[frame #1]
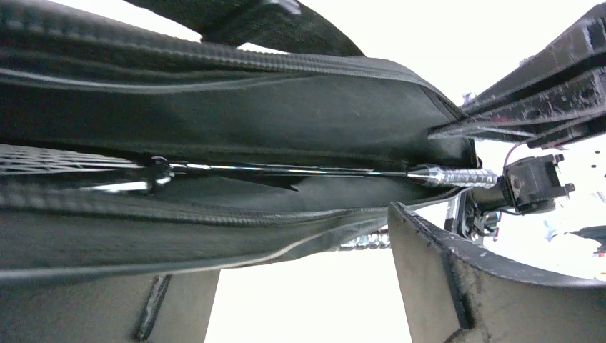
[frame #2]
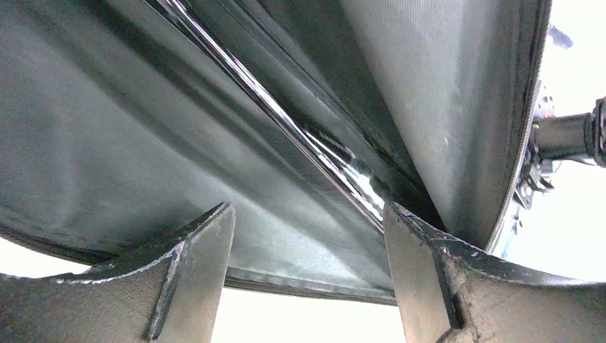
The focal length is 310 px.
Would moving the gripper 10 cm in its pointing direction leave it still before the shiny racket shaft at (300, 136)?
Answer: no
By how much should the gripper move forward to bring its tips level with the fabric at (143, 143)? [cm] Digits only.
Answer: 2.7
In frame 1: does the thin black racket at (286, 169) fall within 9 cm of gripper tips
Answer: yes
